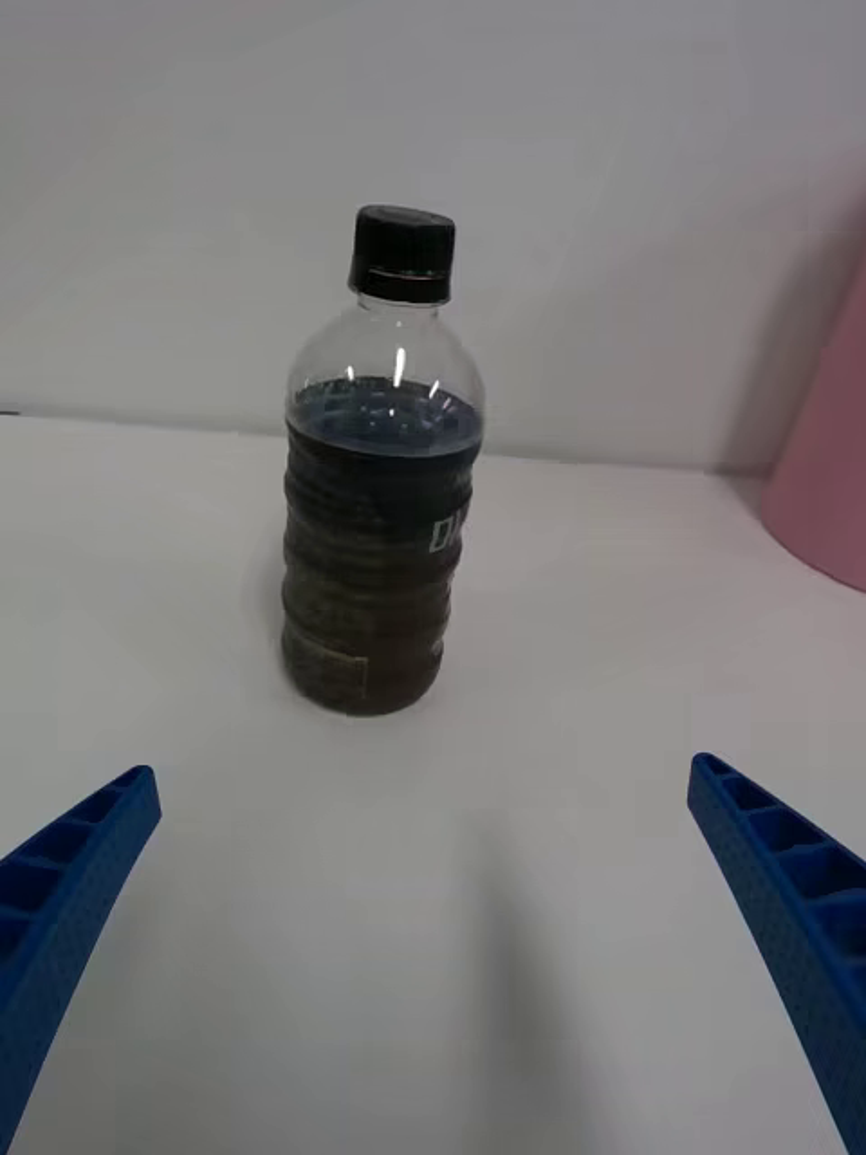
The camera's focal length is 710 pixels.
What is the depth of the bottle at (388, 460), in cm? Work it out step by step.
Physical size ~ 5.5 cm
Edge pixels: (289, 458), (472, 462)
Size in the image = sqrt((472 - 289)**2 + (462 - 458)**2) = 183 px
Distance = focal length * physical size / size in the image = 710 * 5.5 / 183 = 21.3 cm
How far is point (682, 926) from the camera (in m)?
0.219
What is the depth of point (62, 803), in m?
0.227
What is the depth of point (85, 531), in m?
0.363
